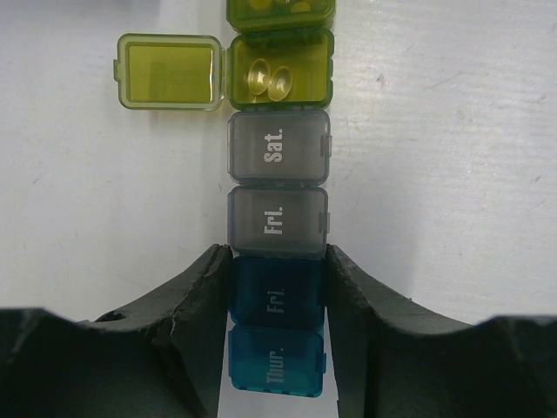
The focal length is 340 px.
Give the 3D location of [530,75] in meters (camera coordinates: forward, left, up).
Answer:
(0.133, -0.099, 0.054)

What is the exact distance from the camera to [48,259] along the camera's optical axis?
7.04 inches

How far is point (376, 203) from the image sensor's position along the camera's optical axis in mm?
148

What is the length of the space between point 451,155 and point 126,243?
6.13 inches

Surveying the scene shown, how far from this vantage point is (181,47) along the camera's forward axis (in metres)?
0.132

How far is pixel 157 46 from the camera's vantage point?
133mm

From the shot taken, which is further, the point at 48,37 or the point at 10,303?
the point at 10,303

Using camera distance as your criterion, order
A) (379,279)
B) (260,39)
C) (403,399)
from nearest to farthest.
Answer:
(403,399)
(260,39)
(379,279)

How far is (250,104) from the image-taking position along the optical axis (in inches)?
5.14

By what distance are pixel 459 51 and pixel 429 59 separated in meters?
0.012

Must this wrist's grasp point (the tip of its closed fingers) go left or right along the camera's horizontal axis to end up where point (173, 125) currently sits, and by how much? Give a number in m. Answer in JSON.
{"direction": "left", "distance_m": 0.049}

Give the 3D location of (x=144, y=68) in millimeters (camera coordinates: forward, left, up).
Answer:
(135, 53, 57)

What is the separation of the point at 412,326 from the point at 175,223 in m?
0.126

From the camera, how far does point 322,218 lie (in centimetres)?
12.9

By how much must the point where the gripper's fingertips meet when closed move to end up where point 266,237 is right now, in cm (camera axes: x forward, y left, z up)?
(-1.6, 0.5, 0.8)

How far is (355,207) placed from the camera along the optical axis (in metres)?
0.150

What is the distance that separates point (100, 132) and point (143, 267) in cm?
7.0

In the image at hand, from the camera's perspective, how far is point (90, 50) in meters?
0.163

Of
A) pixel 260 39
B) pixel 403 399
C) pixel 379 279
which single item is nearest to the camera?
pixel 403 399

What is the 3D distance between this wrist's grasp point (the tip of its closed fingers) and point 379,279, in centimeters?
4.6

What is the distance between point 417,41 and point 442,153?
0.047m

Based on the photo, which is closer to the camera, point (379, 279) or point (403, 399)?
point (403, 399)

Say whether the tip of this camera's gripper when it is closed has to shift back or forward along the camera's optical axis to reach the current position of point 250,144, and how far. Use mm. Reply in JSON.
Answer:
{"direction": "back", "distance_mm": 19}

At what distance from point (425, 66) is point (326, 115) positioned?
50 mm

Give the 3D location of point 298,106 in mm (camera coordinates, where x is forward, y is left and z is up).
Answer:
(128, -8, 40)

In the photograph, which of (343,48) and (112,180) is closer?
(343,48)

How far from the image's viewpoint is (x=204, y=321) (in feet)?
0.310
